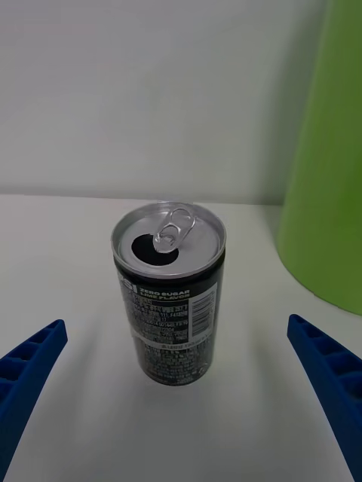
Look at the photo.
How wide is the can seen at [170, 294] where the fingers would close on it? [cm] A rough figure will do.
approximately 5cm

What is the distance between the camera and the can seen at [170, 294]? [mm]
approximately 122mm

